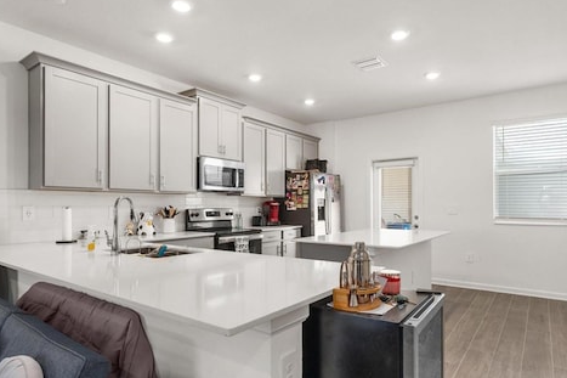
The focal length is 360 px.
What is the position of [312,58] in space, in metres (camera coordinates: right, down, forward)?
(0.31, -1.34, 3.80)

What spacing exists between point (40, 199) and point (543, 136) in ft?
19.1

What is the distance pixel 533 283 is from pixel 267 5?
464cm

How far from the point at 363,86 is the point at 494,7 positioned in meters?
1.98

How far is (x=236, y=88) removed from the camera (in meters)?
4.74

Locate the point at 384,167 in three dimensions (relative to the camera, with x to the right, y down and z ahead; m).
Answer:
(1.70, -0.36, 6.02)

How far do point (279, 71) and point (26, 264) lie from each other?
3.09 m

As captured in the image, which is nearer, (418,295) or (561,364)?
(418,295)

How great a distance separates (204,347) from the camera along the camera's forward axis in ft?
4.12

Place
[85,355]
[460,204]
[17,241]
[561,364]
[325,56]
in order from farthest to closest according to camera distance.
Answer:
[460,204] > [325,56] > [17,241] > [561,364] > [85,355]

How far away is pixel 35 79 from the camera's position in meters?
3.09

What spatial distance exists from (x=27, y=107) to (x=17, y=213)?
91cm

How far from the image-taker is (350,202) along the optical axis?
630 cm

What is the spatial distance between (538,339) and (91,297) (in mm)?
3557

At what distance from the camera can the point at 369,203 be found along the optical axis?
239 inches

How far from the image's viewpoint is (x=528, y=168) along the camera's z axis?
4769 millimetres

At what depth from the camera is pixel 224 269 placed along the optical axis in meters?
1.79

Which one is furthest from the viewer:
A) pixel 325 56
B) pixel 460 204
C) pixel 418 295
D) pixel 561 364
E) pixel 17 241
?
pixel 460 204

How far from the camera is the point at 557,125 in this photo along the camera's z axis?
4.58 meters

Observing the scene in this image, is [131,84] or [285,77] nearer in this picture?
[131,84]

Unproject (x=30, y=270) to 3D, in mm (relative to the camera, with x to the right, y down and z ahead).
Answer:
(-1243, 404, 1813)

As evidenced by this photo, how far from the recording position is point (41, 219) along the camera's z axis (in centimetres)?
329

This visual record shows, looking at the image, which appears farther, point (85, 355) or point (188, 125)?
point (188, 125)
